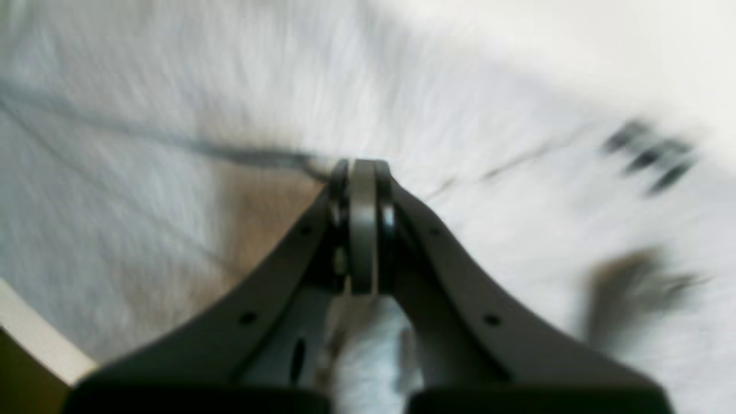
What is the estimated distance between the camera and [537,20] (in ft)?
0.509

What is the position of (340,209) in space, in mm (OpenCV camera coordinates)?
(-9, 0, 96)

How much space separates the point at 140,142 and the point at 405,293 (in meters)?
0.190

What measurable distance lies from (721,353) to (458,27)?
195mm

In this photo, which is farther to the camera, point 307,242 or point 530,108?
point 530,108

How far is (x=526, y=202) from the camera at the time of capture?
0.495 feet

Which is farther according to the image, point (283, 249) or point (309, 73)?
point (309, 73)

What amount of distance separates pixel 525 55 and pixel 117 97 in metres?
0.234

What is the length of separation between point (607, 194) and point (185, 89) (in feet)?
0.763

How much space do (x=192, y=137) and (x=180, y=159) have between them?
0.015 metres

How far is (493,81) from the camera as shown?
159 millimetres

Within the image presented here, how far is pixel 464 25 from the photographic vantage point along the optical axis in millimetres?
160

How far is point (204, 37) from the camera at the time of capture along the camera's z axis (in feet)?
0.593

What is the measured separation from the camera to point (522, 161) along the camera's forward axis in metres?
0.151

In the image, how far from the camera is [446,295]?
0.212 feet

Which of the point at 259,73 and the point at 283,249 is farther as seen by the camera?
the point at 259,73

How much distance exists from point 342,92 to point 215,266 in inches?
4.82

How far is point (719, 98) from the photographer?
0.469ft

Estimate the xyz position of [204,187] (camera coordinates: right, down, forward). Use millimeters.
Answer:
(-96, -12, 184)

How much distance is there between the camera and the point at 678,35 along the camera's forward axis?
145 mm

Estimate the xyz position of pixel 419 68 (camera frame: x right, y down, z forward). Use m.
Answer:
(0.026, -0.073, 0.164)
